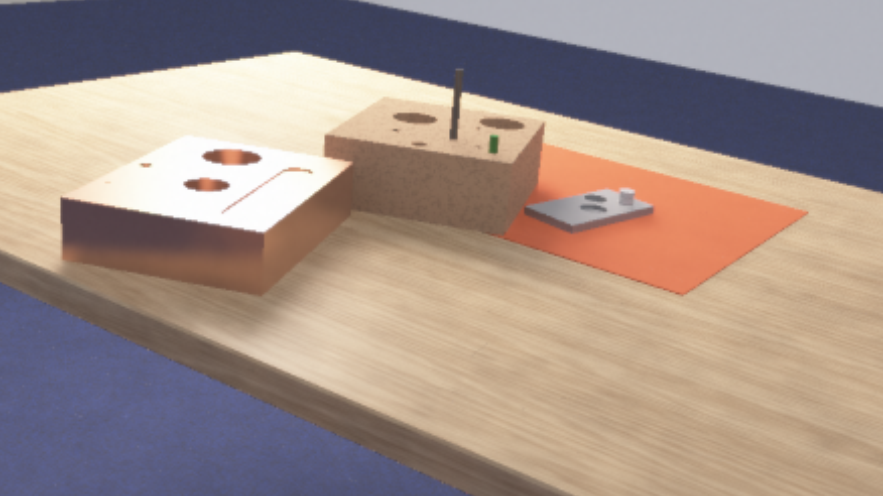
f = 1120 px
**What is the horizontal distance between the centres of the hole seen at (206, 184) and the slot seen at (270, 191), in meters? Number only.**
0.05

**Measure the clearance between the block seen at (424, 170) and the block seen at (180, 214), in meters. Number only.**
0.01

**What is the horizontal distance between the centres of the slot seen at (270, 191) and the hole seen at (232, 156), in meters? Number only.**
0.10

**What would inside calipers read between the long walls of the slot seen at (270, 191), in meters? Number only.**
0.03

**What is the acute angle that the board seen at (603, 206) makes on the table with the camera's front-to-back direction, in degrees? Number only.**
46

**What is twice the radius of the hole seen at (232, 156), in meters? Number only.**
0.05

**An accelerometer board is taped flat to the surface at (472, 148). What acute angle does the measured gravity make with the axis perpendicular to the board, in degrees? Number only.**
1

